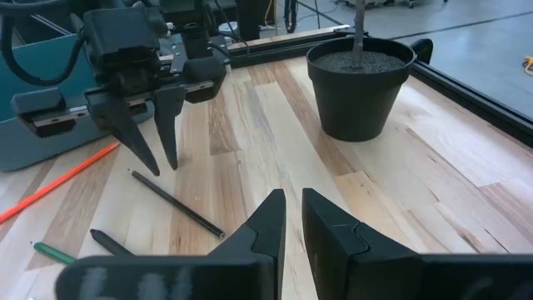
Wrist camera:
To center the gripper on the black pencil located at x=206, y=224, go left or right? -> Left
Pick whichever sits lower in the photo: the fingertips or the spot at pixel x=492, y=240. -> The spot at pixel x=492, y=240
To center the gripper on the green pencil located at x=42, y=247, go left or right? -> Left
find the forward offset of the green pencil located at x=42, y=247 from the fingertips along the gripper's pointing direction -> 11.4 centimeters
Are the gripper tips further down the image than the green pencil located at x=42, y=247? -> No
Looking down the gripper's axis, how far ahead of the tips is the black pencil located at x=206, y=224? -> 12.8 centimeters
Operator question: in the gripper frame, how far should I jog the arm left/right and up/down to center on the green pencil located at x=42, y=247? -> 22.8 centimeters left; 12.2 centimeters down
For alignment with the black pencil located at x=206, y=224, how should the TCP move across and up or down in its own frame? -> 7.1 centimeters left; 10.5 centimeters down
